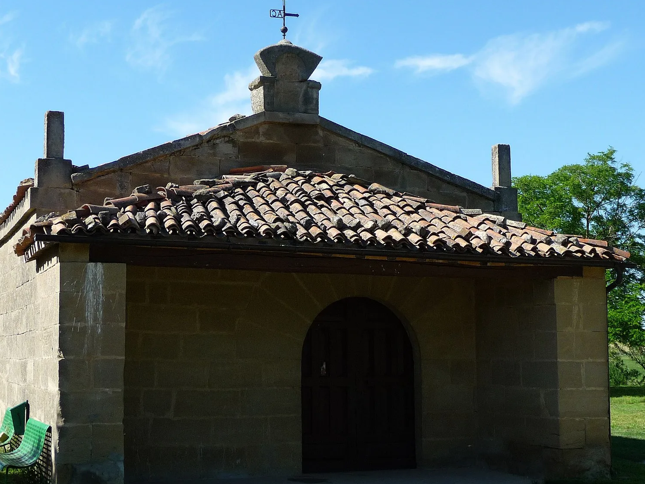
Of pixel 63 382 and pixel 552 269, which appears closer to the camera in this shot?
pixel 63 382

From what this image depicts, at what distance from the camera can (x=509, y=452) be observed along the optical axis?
10.6 metres

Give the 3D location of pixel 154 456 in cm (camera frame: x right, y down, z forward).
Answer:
(-192, 245, 974)

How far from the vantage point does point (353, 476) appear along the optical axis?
406 inches

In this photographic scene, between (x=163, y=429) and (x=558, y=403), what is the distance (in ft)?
14.7

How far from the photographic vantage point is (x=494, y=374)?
36.1 ft

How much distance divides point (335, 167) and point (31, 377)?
4835mm

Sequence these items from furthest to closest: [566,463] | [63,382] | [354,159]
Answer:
[354,159] → [566,463] → [63,382]

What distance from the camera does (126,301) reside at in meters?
9.56

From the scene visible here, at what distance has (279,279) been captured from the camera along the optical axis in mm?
10501

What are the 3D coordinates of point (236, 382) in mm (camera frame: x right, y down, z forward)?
(-1027, 1670, 10199)

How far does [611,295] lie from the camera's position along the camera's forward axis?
26328 mm

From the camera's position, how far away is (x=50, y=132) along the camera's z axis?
33.4 feet

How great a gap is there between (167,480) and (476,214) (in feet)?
16.2

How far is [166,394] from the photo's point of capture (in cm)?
987

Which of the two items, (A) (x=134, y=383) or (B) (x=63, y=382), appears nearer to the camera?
(B) (x=63, y=382)

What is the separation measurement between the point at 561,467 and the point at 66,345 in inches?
217

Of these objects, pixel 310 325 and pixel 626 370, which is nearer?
pixel 310 325

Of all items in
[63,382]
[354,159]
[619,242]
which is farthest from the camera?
[619,242]

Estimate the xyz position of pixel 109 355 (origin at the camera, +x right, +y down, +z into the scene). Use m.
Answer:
(-2.03, 1.08, 8.16)

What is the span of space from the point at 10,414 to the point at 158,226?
3.57 meters

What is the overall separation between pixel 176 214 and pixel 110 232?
2.81 feet

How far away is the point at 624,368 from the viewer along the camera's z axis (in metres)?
30.9
